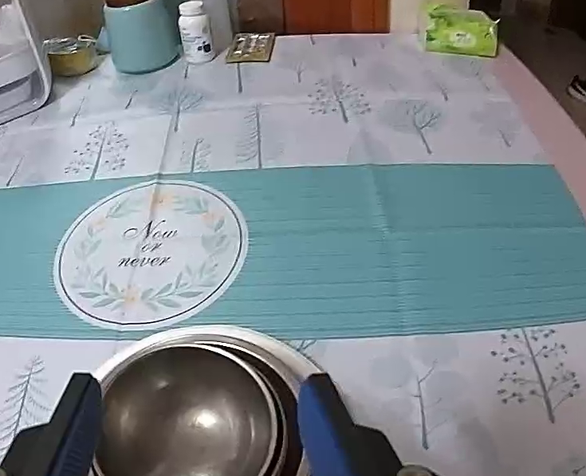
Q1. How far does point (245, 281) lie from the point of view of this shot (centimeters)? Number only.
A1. 44.2

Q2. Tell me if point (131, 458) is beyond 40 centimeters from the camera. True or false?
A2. False

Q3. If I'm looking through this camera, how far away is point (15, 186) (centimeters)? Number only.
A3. 55.2

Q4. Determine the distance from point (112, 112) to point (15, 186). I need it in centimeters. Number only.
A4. 18.7

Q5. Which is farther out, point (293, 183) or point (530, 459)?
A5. point (293, 183)

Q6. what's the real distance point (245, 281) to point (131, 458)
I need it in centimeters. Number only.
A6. 21.8

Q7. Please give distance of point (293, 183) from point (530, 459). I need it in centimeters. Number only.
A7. 36.5

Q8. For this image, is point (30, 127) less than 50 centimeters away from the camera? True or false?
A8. False

